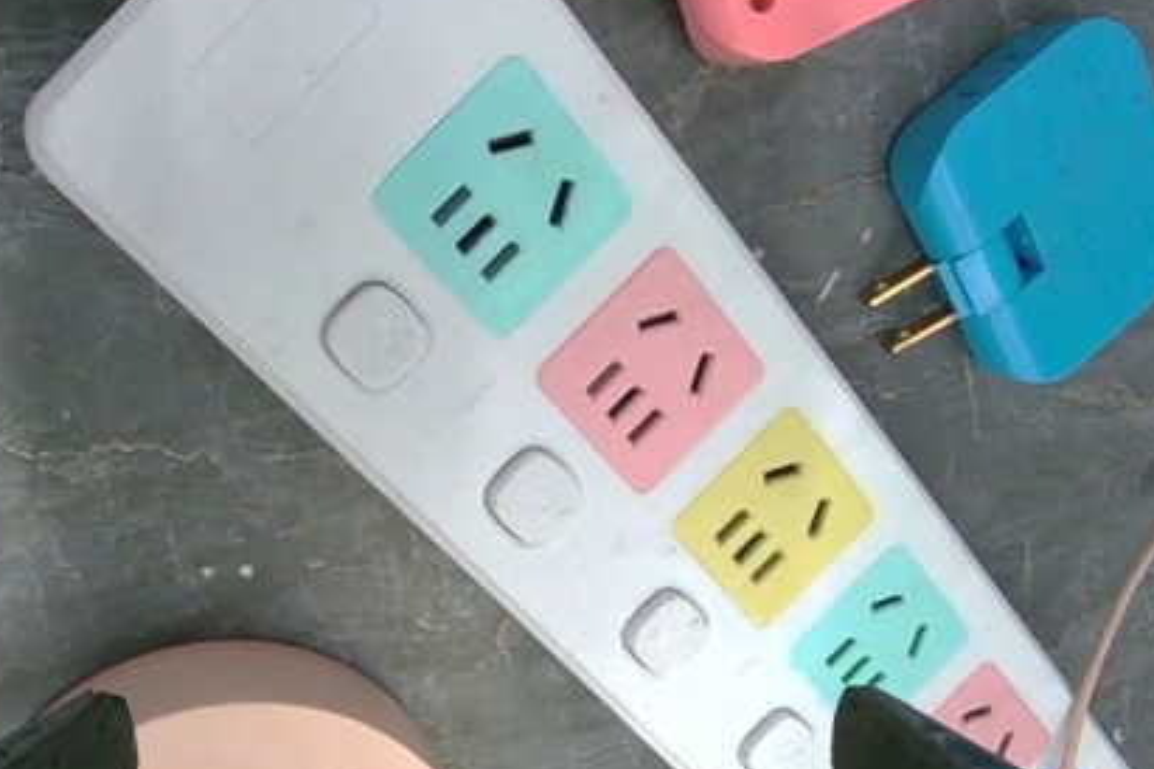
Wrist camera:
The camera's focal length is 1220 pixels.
Input: After a quarter turn counterclockwise, is the blue plug above or below the pink outlet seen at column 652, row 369?
Output: above
Input: Once the picture is rotated 180 degrees, which would have the larger top-origin y pixel value, the pink outlet or the blue plug?
Output: the blue plug
Input: If the photo were flipped upside down, which of the blue plug or the pink outlet would end up nearer the top edge?
Output: the pink outlet
Input: If a person looks straight into the lens, is the blue plug on their left side relative to the pink outlet?
Output: yes
